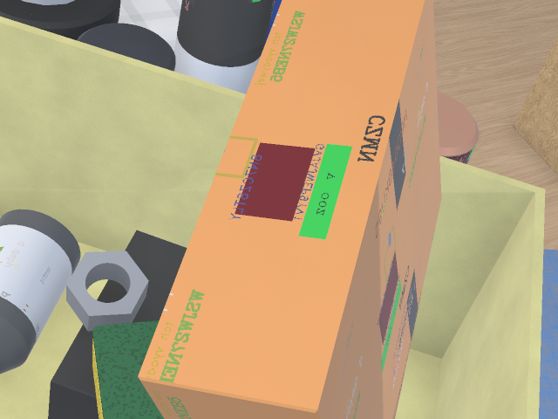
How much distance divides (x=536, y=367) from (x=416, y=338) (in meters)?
0.204

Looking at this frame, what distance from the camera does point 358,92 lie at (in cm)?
36.4

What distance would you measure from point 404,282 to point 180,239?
0.812ft

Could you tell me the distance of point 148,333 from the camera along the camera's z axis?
483 millimetres

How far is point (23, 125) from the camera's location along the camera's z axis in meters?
0.603

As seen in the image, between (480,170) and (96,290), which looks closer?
(480,170)

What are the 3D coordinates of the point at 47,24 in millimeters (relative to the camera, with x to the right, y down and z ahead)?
(-195, -156, 787)

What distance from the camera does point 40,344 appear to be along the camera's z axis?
60.1 centimetres

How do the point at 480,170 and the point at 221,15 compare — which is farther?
the point at 221,15

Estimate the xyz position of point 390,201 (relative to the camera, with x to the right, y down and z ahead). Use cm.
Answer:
(4.4, -0.3, 36.7)

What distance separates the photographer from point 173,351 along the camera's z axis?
30.9 cm

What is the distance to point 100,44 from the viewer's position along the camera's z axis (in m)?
0.780

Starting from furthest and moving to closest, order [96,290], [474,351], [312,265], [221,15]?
[221,15]
[96,290]
[474,351]
[312,265]

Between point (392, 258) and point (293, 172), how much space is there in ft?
0.228

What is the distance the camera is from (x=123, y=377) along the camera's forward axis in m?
0.461

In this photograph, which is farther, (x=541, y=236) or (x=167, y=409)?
(x=541, y=236)

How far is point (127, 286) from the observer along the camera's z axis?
52.6 centimetres

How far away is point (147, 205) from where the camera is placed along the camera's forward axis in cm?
62.6

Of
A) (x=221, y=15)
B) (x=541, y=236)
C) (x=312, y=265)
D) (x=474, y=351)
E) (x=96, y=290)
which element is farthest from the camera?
(x=221, y=15)

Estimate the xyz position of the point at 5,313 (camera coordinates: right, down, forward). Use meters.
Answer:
(-0.159, 0.061, 0.544)

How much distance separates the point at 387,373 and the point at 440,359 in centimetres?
26.0

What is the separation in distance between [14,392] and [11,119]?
0.173 meters

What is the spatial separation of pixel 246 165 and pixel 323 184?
0.104 ft
